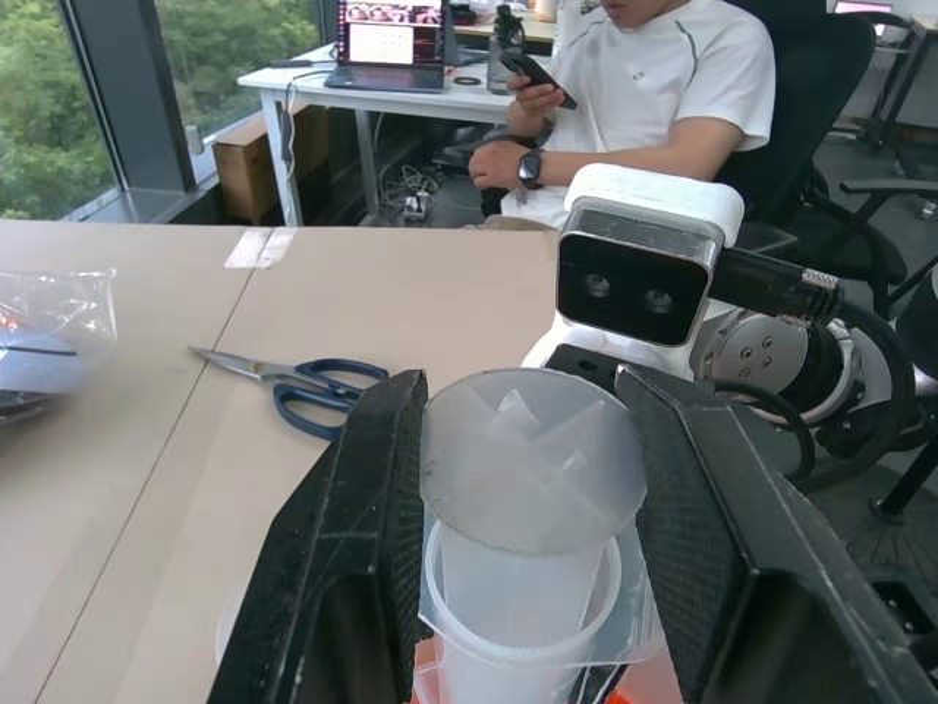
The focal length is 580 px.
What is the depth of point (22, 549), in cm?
32.2
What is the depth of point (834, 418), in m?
0.290
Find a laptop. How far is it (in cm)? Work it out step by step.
Pixel: (392, 43)
Edges: (337, 43), (443, 46)
Apparent size = √((443 − 337)² + (46 − 43)²) = 106 px
Actual size ≈ 25.8 cm
Distance = focal length × actual size ÷ apparent size = 580 × 25.8 ÷ 106 = 141.2 cm
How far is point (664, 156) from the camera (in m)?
0.938
